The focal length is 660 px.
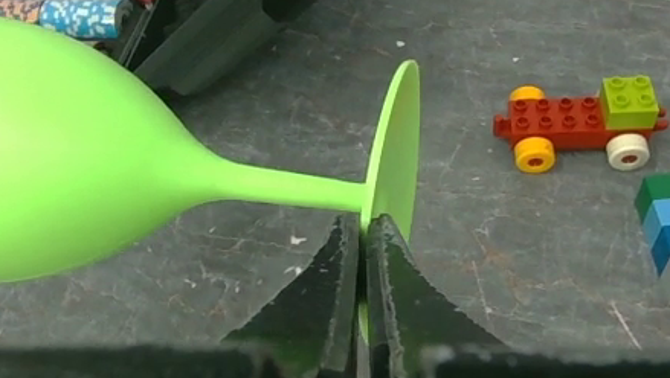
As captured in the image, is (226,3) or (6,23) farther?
(226,3)

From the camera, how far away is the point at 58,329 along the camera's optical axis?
17.86 inches

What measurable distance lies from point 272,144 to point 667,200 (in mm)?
284

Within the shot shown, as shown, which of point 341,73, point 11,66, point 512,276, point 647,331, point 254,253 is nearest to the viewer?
point 11,66

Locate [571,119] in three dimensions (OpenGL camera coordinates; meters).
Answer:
(0.166, 0.049, -0.451)

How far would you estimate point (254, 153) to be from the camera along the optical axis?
51.4cm

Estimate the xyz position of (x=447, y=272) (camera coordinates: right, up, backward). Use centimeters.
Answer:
(7.4, -5.4, -43.2)

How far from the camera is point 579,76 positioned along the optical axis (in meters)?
0.507

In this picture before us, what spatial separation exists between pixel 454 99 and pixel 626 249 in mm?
173

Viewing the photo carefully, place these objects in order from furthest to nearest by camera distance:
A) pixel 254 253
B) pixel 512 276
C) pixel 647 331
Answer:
pixel 254 253 > pixel 512 276 > pixel 647 331

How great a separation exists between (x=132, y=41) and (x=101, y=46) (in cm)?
2.3

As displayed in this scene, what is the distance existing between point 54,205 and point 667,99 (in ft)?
1.484

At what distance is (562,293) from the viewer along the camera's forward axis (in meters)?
0.410

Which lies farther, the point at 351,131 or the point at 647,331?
the point at 351,131

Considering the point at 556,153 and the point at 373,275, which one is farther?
the point at 556,153

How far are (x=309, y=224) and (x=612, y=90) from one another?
0.229 meters

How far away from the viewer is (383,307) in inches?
3.71

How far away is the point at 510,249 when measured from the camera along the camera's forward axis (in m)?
0.433

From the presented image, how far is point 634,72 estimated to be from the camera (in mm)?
501

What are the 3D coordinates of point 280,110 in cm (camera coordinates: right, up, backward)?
(-4.4, 6.4, -53.6)

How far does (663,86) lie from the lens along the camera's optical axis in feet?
1.605

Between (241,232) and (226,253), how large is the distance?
1.9 centimetres

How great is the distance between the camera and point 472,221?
1.474 ft
